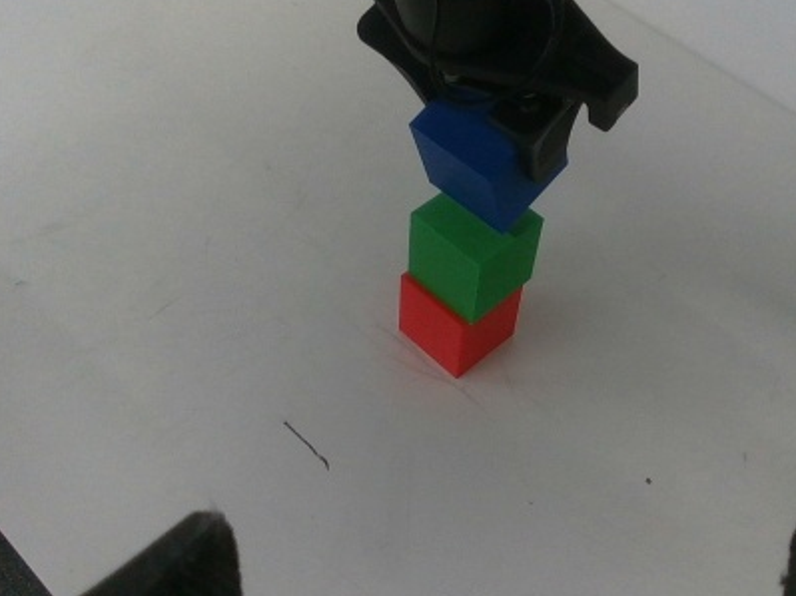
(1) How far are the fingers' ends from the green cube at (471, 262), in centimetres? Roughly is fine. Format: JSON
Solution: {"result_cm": 33}
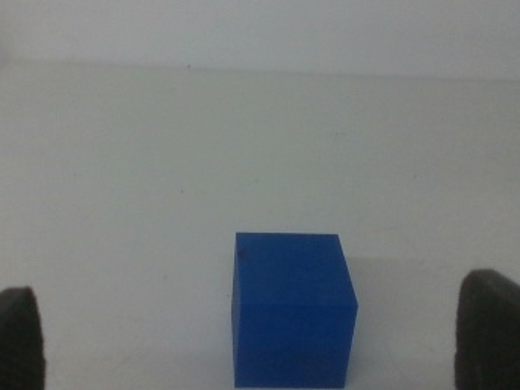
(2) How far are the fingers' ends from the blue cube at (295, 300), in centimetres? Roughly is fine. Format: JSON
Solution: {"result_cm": 17}
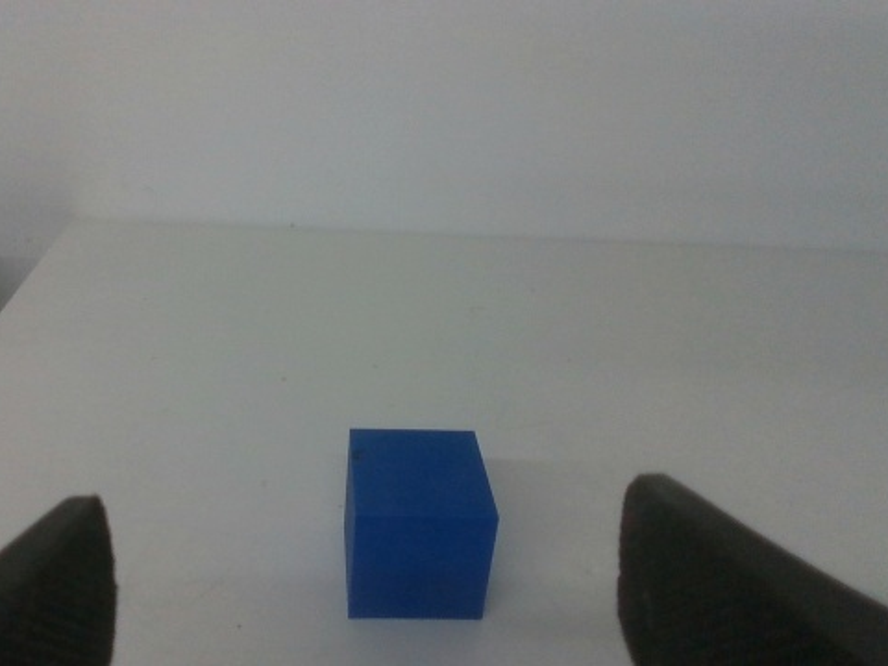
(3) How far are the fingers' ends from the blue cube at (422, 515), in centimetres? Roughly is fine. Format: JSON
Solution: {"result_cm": 17}
